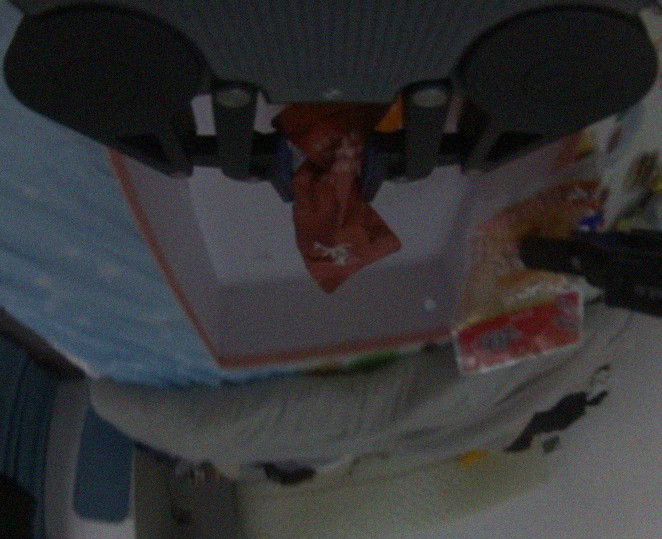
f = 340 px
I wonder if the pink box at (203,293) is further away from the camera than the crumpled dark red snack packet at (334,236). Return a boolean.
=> true
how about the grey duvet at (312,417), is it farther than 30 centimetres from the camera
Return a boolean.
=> true
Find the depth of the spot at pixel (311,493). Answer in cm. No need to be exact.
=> ~148 centimetres
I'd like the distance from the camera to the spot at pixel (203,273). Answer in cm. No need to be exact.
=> ~34 centimetres
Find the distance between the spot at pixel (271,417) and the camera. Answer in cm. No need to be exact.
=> ~61 centimetres
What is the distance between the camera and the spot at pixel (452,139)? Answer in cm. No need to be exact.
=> ~9 centimetres
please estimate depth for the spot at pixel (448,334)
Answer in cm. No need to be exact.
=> ~39 centimetres
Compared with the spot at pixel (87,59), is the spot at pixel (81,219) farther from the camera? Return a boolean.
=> true
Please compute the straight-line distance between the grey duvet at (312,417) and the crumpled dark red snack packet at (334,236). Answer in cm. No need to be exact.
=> ~57 centimetres
